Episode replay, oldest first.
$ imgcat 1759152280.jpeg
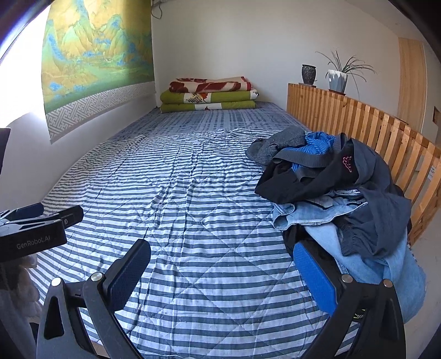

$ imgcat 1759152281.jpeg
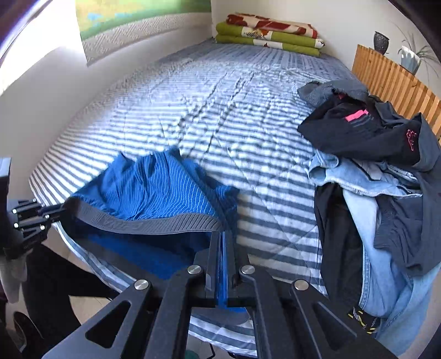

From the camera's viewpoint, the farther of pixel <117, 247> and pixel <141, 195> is pixel <141, 195>.
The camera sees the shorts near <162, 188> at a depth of 10in.
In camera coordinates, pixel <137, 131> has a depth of 15in.
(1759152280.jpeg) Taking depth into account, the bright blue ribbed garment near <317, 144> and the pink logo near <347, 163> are 4in apart.
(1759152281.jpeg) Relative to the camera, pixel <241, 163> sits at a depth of 12in.
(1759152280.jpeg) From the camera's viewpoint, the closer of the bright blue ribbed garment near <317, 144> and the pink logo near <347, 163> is the pink logo.
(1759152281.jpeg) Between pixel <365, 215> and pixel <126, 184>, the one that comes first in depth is pixel <365, 215>.
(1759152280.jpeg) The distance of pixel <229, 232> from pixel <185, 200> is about 6in.
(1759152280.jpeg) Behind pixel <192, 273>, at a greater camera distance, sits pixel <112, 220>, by 4in.
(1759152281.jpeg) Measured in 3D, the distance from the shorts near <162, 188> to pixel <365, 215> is 12in.
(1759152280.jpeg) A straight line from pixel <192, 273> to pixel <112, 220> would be 11in long.
